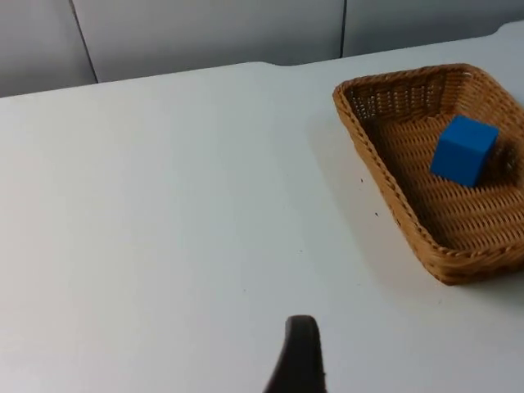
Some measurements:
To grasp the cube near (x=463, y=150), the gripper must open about 2.1 inches.
